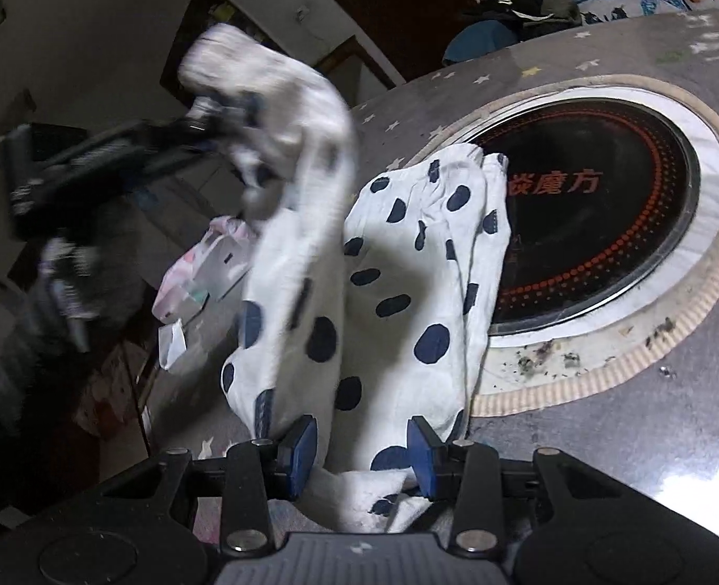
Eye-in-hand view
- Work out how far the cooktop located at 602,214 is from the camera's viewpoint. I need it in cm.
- 18.6 cm
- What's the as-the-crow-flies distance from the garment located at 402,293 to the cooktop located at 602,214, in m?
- 0.125 m
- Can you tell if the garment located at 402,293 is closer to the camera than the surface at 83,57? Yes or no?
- yes
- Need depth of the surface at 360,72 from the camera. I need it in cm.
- 267.8 cm
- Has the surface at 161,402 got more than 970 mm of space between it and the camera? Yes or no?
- no
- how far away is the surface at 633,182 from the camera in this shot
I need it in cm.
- 18.2 cm
